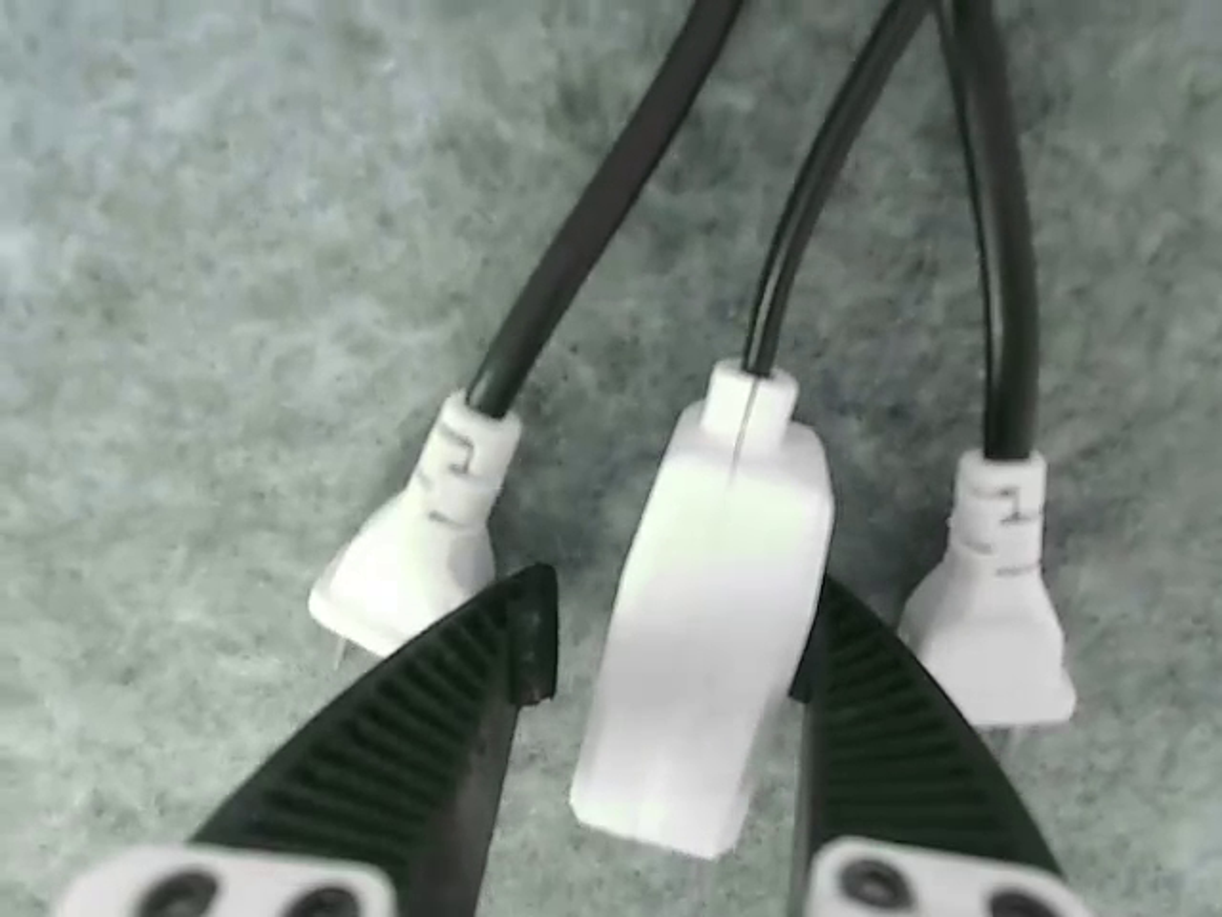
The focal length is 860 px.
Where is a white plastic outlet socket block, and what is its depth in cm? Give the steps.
Position in the image: (716, 610)
Edges: (640, 841), (787, 375)
Span in the image = sqrt((787 - 640)**2 + (841 - 375)**2) = 489 px
Real span ~ 6.4 cm
Distance from the camera = focal length * real span / span in the image = 860 * 6.4 / 489 = 11.3 cm
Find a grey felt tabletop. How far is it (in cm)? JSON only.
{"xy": [189, 228], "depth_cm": 11.2}
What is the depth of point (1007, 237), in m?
0.10
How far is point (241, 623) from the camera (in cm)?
13.4
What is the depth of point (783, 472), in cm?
10.4
